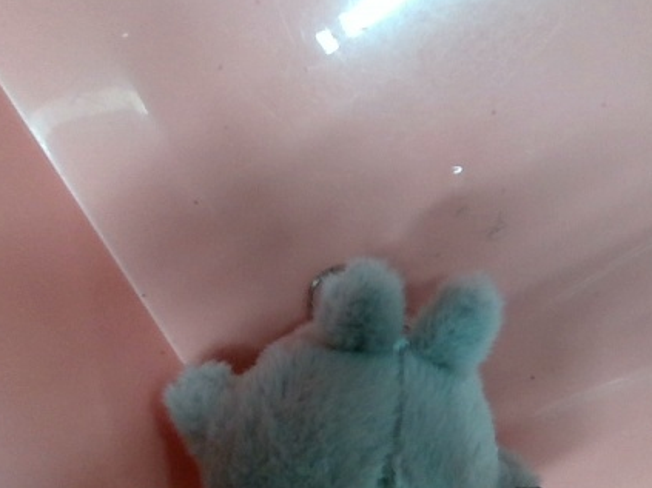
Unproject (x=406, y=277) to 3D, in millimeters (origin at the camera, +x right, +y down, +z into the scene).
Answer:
(26, 11, 193)

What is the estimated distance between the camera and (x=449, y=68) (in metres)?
0.175

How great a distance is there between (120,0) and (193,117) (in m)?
0.037

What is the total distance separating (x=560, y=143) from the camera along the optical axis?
0.580ft

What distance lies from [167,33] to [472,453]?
147 millimetres

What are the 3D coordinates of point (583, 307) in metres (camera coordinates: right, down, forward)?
(0.085, 0.021, 0.189)

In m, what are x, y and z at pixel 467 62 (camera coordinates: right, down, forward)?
(0.041, -0.053, 0.174)

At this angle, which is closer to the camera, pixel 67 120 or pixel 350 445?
pixel 350 445

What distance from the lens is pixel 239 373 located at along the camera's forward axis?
20.7cm

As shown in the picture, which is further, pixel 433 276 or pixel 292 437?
pixel 433 276

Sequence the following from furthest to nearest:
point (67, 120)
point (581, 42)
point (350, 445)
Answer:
1. point (67, 120)
2. point (581, 42)
3. point (350, 445)

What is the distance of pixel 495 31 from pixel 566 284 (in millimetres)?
81

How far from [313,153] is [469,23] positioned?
58mm

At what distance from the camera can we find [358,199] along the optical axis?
0.187m

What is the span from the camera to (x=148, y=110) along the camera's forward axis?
0.186m

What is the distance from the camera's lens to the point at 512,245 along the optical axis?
18.6 centimetres

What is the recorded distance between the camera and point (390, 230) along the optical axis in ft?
0.620

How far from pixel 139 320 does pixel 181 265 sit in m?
0.023

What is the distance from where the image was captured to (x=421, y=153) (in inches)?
7.15

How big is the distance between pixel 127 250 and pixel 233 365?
52 mm

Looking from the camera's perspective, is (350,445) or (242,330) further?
(242,330)

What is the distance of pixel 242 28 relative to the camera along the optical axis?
0.177m

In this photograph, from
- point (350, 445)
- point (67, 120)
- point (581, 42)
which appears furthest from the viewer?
point (67, 120)
